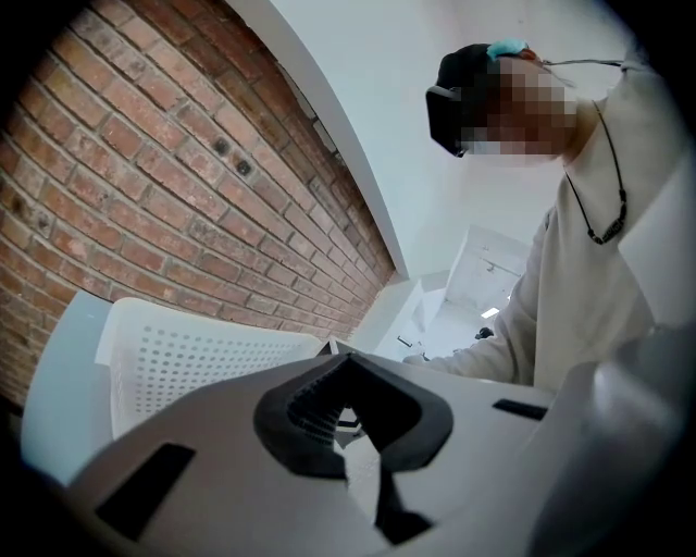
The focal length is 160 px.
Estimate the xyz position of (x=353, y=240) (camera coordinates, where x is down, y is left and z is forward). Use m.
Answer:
(-0.156, -0.025, 0.714)

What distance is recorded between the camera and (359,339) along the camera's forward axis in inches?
43.85

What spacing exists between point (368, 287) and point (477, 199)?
133.8cm

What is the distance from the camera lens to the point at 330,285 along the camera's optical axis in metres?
0.724

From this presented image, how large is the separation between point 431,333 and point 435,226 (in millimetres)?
5779

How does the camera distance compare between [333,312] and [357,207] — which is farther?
[333,312]

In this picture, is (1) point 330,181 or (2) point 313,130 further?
(1) point 330,181

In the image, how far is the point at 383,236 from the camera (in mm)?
774

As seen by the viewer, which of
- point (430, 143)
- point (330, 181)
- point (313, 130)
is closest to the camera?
point (313, 130)

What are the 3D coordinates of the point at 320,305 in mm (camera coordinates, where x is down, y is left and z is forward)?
(132, 128, 730)

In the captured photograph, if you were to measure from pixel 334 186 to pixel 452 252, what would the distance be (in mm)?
961

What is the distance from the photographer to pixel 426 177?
27.31 inches

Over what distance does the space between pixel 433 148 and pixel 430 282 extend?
36.24 inches

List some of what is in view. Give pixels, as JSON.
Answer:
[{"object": "basket", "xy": [185, 359]}, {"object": "brick wall", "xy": [163, 185]}]

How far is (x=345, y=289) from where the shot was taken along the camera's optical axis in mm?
828

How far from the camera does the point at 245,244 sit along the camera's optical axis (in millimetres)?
388

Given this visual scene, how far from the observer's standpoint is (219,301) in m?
0.389

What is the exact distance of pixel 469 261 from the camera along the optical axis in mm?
3114
